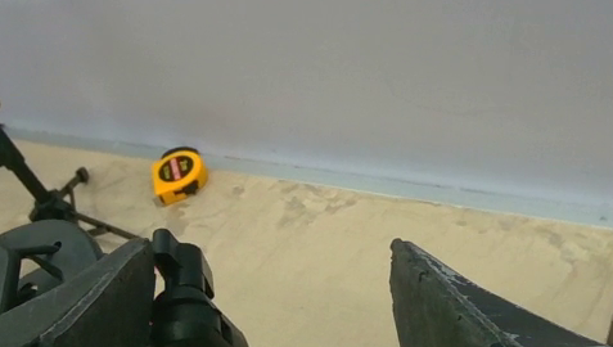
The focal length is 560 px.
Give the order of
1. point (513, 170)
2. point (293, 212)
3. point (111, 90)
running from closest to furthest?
point (513, 170) < point (293, 212) < point (111, 90)

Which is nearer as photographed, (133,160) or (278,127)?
(278,127)

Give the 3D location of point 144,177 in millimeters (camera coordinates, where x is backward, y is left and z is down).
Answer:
(-621, 183, 5)

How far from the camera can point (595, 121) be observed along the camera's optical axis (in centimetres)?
42.5

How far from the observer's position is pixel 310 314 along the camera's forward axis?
1.477 feet

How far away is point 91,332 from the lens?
0.10 metres

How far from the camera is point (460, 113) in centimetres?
46.7

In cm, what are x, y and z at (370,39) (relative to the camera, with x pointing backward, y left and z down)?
(-44.8, -5.0, -10.6)

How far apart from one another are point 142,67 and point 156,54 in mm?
32

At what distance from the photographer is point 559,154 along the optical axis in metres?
0.46

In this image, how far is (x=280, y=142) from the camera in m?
0.58

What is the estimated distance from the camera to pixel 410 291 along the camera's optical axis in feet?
0.42

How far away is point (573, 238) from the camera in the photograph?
448 millimetres

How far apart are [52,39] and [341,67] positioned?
0.35m

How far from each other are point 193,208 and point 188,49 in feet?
0.52

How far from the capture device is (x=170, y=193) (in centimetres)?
57.0

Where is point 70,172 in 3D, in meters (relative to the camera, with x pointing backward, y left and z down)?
(-0.659, 0.286, -0.001)

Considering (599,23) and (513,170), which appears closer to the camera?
(599,23)

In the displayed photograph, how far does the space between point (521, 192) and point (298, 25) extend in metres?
0.24

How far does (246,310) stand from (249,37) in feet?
0.78

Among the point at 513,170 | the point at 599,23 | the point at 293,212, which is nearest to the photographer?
the point at 599,23

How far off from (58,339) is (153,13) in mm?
487

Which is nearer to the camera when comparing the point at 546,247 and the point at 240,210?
the point at 546,247
